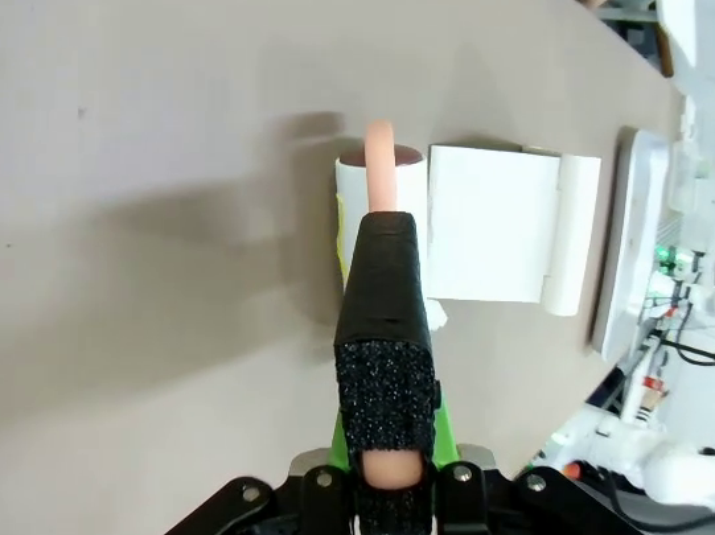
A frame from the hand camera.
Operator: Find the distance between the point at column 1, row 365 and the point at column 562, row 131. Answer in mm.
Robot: 484
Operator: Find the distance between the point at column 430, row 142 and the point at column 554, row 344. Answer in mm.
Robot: 371
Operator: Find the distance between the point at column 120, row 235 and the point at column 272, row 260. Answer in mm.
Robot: 79
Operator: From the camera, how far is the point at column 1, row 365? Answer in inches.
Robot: 5.9
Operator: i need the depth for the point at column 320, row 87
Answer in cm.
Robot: 22.8
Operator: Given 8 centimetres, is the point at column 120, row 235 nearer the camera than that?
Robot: no
